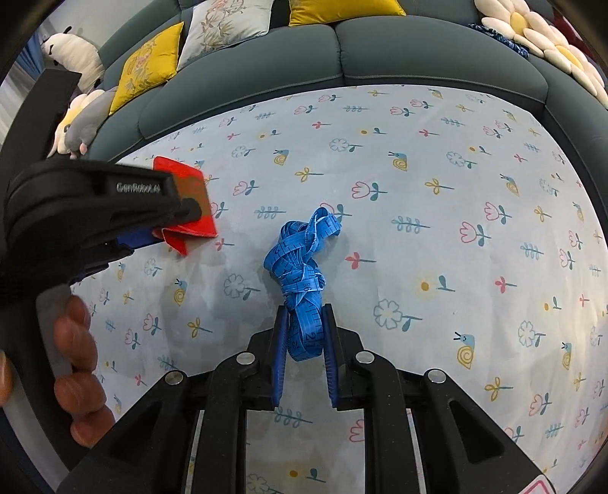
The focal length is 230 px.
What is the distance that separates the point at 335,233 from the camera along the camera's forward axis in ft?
0.473

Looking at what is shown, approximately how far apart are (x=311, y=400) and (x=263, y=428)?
0.035 metres

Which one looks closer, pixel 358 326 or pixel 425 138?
pixel 358 326

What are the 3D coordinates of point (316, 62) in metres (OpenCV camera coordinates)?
(0.027, -0.487, 0.445)

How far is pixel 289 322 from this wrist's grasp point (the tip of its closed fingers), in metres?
0.021

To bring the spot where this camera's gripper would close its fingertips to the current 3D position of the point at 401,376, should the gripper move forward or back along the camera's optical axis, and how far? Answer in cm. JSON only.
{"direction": "back", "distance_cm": 5.9}

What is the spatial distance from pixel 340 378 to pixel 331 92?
0.264 metres

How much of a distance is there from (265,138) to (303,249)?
13.9cm

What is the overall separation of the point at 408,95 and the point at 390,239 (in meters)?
0.178

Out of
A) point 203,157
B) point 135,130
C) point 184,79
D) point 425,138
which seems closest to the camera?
point 425,138

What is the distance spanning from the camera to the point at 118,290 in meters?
0.178

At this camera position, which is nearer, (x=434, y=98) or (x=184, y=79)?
(x=434, y=98)

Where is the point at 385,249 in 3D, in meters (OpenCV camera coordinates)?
(0.048, -0.004, 0.135)

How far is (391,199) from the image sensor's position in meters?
0.147

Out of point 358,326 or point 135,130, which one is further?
point 135,130

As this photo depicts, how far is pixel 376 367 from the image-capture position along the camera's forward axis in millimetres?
70

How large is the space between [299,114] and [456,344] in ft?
0.777

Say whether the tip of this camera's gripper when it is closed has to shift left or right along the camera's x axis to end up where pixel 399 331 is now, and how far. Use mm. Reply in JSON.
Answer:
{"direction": "right", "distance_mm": 49}

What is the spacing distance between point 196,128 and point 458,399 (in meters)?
0.353

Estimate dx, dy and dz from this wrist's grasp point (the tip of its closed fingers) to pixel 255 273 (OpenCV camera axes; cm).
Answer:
(-3.4, -2.5, 2.1)

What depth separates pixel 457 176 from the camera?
0.466 feet

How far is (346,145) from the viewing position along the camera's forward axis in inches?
6.93

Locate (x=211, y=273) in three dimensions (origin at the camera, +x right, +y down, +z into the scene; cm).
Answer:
(-6.7, 1.3, 15.8)

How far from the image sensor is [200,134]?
24.4 cm

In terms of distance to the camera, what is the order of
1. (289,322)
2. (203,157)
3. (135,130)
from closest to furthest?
(289,322) → (203,157) → (135,130)

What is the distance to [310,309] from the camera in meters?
0.110

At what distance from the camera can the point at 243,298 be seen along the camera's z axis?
5.72 inches
